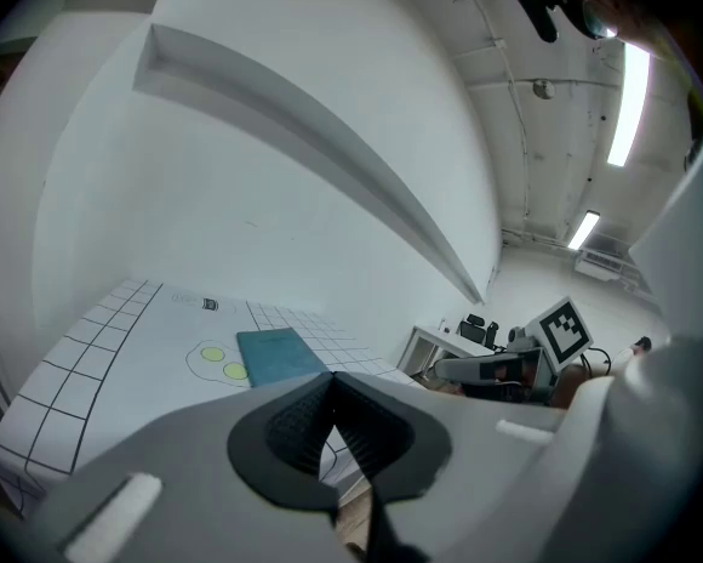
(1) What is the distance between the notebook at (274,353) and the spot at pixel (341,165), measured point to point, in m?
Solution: Approx. 0.793 m.
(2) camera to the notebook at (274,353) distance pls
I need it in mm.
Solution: Approx. 353 mm.
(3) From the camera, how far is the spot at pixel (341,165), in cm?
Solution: Approx. 74.7 cm.
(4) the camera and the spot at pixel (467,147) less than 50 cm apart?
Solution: No.
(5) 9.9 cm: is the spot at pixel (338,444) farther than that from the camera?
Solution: Yes.
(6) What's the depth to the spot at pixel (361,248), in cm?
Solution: Approx. 96.8 cm.
